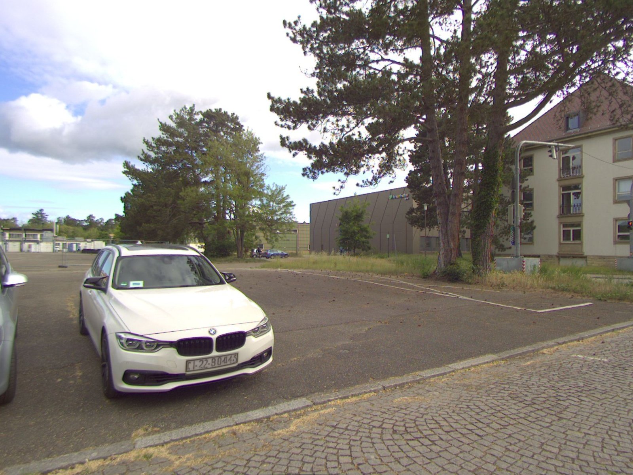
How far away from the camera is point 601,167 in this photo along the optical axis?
36.2 m

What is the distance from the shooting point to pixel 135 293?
174 inches

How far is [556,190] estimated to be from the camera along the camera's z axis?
1548 inches

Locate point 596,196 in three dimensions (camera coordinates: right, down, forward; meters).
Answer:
(25.64, -3.57, 36.50)

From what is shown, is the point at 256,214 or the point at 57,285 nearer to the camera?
the point at 57,285

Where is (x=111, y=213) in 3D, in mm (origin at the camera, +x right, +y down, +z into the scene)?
(-37833, -4310, 70901)

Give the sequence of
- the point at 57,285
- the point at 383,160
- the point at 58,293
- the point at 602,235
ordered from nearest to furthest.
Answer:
1. the point at 58,293
2. the point at 57,285
3. the point at 383,160
4. the point at 602,235

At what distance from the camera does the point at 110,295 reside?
4.39m

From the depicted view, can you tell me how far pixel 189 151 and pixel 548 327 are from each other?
48.8 metres

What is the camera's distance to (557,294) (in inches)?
463

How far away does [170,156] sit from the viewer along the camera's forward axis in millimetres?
45510

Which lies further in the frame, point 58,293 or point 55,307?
point 58,293

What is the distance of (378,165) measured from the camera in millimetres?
13868

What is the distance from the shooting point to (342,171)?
43.3 feet

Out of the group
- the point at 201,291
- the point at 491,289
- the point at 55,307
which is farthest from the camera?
the point at 491,289

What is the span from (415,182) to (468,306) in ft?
109

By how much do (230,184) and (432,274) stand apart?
1091 inches

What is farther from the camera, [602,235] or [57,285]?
[602,235]

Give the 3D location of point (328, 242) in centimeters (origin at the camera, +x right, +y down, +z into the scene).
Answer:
(223, 97, 7199)

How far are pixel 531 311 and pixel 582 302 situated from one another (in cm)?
239

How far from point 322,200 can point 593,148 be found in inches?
1753

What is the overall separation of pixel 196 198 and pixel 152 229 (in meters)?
6.06

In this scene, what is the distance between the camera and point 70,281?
12.6m
